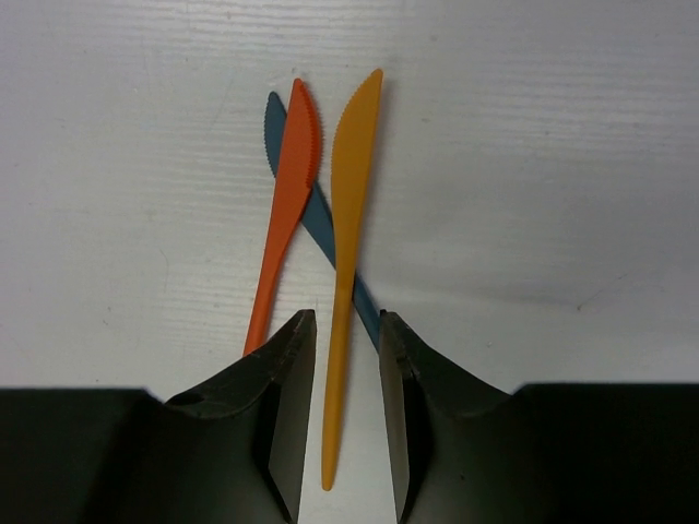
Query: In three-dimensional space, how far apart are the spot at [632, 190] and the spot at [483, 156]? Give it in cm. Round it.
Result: Roughly 5cm.
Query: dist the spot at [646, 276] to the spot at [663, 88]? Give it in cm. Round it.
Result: Straight line: 6cm.
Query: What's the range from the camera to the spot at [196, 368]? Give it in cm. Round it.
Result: The camera is 20cm from the spot at [196, 368].
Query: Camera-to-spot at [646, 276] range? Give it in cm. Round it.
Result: Approximately 15cm.
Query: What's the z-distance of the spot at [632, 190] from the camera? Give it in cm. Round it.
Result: Its depth is about 14cm.
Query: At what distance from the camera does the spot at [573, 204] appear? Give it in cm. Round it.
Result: The spot at [573, 204] sits about 15cm away.
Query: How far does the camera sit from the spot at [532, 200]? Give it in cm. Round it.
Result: 15cm, roughly.
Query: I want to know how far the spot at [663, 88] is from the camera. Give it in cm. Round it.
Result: Around 13cm.
